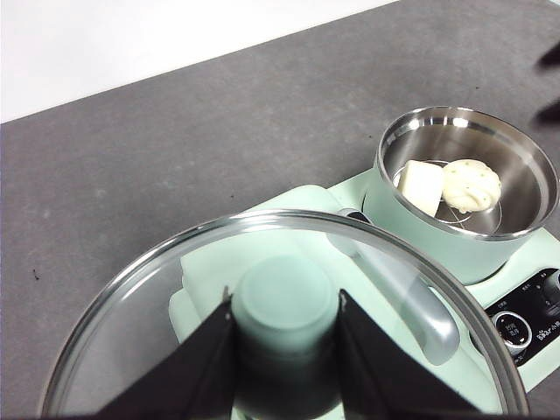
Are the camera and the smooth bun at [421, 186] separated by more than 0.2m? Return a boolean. True
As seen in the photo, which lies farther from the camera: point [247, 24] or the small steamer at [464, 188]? Point [247, 24]
